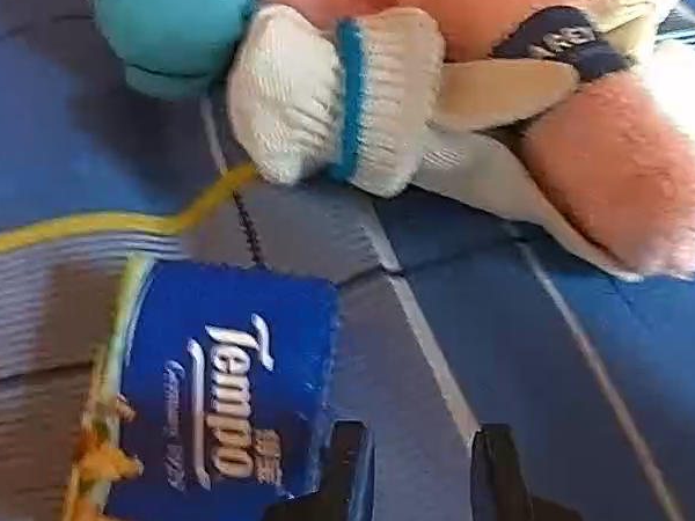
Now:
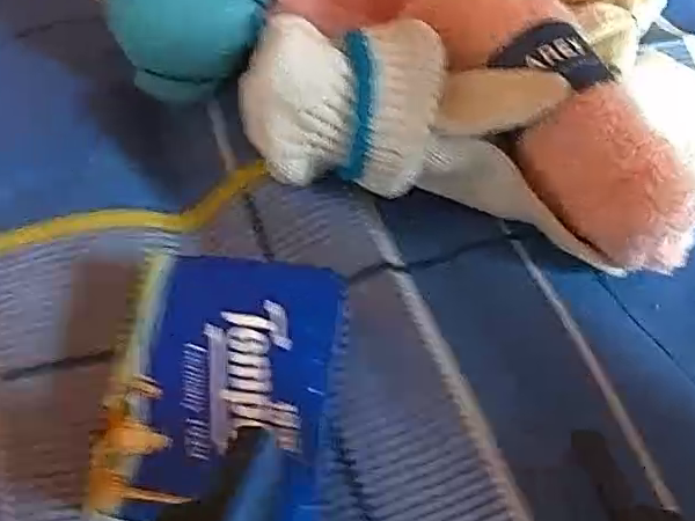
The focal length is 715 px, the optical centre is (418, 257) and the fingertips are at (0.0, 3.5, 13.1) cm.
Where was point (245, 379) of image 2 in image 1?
[226, 401]
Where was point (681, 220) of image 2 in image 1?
out of view
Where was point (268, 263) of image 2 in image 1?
[255, 270]
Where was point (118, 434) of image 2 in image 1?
[92, 458]
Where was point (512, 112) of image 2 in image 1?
[517, 105]
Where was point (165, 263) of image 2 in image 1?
[143, 269]
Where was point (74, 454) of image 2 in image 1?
[51, 472]
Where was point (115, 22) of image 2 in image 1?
[101, 16]
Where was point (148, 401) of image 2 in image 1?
[121, 423]
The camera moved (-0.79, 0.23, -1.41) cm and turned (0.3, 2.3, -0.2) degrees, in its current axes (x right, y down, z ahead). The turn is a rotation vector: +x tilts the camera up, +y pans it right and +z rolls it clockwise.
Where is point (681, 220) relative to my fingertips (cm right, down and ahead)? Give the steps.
In image 1: out of view, so can't triangulate
Depth by eye: about 19.7 cm
Right of the camera: about 7.6 cm
Down from the camera: about -1.1 cm
Offset = (right, down, depth) - fingertips = (7.6, -1.1, 19.7) - (0.0, 3.5, 13.1) = (7.6, -4.6, 6.6) cm
Between the fingers? no
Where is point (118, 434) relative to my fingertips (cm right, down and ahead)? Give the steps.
In image 1: (92, 458)
Lens distortion: too large to triangulate
Depth by eye: about 15.0 cm
Right of the camera: about -6.9 cm
Down from the camera: about 4.1 cm
Offset = (right, down, depth) - fingertips = (-6.9, 4.1, 15.0) - (0.0, 3.5, 13.1) = (-6.9, 0.6, 1.9) cm
Between the fingers? no
